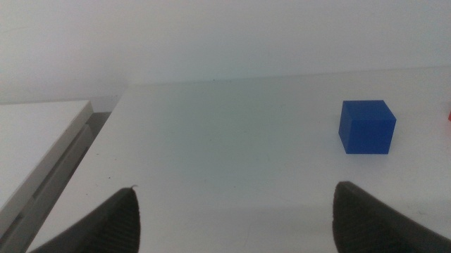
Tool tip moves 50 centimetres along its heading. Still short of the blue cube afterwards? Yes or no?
no
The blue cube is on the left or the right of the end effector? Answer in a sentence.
It's right for the blue cube.
